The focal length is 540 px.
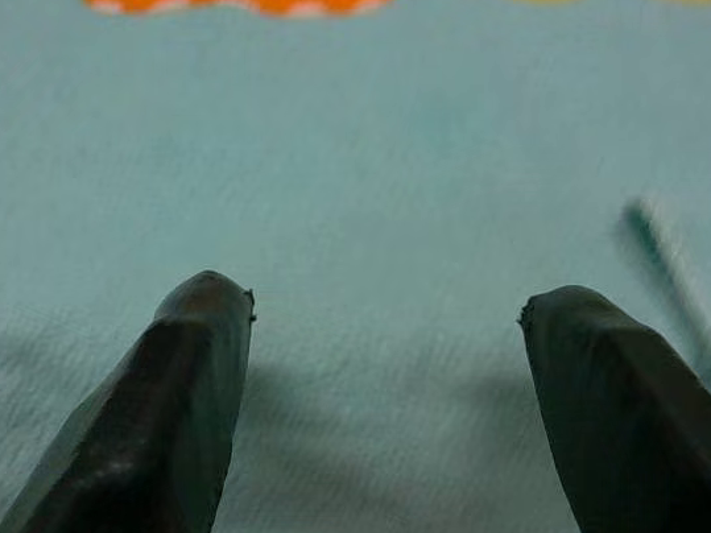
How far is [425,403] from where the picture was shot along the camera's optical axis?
4.93 inches

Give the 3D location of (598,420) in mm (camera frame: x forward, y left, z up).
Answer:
(73, -33, -21)

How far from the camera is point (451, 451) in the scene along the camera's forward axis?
123mm

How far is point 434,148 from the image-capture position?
0.526 ft

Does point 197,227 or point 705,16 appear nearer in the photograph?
point 197,227

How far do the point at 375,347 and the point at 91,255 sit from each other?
7.8 centimetres

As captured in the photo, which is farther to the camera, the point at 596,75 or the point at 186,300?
the point at 596,75

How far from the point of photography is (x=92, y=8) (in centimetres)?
20.0

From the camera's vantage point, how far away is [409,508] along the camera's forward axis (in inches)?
4.79

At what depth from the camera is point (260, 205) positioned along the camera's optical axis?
0.490 ft

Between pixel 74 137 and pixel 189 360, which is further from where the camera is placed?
pixel 74 137

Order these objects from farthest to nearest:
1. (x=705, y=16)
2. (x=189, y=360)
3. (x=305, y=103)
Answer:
(x=705, y=16)
(x=305, y=103)
(x=189, y=360)

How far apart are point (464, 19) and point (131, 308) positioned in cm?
15.2

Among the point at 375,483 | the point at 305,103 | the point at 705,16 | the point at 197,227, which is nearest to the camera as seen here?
the point at 375,483

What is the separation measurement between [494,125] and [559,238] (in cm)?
4.3

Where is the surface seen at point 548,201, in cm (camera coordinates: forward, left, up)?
(15.0, -5.3, 1.8)

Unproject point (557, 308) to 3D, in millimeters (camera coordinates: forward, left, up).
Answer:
(89, -33, -7)

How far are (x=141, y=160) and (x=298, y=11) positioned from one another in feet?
0.28

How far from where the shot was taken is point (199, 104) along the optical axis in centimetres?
17.1

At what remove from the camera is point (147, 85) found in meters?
0.18

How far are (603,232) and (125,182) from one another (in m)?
0.13

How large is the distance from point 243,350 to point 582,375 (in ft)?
0.18

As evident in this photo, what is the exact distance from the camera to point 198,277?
9.7 cm
